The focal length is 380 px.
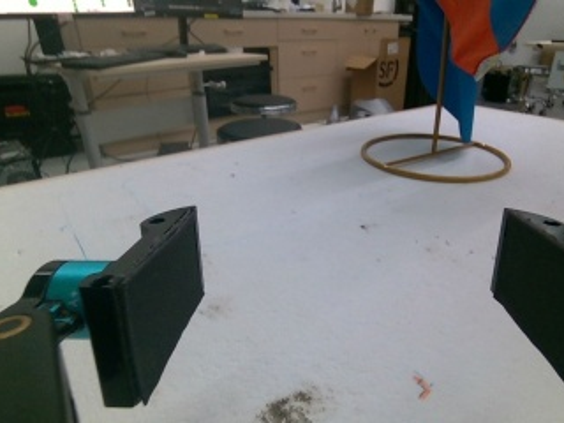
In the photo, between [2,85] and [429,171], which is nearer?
[429,171]

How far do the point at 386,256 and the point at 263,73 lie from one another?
107.24 inches

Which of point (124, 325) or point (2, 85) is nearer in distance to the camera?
point (124, 325)

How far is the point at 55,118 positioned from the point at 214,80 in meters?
0.954

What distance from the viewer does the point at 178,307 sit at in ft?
0.289

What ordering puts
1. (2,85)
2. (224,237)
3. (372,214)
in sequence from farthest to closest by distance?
1. (2,85)
2. (372,214)
3. (224,237)

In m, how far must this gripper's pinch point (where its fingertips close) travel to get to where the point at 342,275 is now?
0.119

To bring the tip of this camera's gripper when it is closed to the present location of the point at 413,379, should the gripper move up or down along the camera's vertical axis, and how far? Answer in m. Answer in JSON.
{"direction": "down", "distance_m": 0.064}

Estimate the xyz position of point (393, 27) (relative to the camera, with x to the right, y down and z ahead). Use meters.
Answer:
(0.917, -1.505, 3.052)

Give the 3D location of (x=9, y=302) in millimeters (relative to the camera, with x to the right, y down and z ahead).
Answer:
(-145, 49, 215)

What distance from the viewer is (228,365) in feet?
0.557

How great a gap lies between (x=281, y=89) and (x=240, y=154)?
2.610 metres

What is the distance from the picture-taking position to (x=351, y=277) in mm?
224

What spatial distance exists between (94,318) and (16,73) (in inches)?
116.85

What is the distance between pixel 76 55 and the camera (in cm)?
147.8

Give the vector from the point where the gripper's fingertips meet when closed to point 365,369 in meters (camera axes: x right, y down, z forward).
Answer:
(0.019, 0.061, 0.052)

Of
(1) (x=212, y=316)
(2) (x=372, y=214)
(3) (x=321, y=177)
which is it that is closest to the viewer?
(1) (x=212, y=316)

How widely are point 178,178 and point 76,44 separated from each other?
231.1 cm

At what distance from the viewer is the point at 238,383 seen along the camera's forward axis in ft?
0.529

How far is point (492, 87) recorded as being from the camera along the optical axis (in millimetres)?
3252

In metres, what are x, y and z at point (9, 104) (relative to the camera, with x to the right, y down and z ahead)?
(-1.473, -0.580, 2.181)

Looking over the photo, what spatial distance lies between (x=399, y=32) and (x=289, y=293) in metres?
3.367

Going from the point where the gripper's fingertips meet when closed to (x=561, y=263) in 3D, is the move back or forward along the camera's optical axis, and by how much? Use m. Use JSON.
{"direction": "back", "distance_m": 0.039}

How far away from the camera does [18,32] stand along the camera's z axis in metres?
2.375

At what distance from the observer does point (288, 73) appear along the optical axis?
2872 millimetres

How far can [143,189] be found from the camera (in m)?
0.353

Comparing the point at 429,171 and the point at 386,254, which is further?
the point at 429,171
